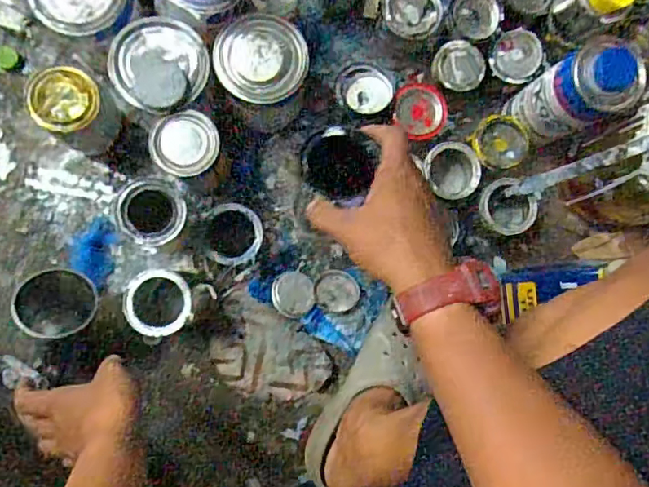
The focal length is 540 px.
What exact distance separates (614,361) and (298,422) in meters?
0.470

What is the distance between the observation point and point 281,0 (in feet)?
2.269

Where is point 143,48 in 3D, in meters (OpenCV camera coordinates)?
(-0.199, -0.215, 0.607)

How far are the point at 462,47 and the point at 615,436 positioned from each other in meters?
0.529

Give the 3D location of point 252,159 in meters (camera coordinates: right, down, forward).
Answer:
(-0.097, -0.113, 0.732)

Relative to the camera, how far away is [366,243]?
1.326 ft

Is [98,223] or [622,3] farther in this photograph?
[98,223]

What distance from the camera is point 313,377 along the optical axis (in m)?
0.719

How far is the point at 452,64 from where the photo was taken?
27.69 inches

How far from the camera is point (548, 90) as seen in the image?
2.077 feet

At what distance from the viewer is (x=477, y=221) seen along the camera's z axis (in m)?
0.711

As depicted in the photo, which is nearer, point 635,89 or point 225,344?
point 635,89

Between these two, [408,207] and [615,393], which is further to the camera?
[408,207]

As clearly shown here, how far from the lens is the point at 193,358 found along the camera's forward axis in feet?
2.342

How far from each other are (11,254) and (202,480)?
37.8cm

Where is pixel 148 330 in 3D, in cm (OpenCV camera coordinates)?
(-19.8, 9.8, 61.8)

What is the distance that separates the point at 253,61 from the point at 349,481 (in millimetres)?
487

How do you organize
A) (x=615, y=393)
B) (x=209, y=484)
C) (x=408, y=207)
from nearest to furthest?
(x=615, y=393), (x=408, y=207), (x=209, y=484)

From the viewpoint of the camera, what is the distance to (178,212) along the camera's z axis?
59.9 centimetres

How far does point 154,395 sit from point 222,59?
41.9cm

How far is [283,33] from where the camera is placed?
0.617 metres

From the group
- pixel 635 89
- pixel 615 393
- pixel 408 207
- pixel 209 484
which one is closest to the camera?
pixel 615 393

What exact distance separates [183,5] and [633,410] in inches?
22.91
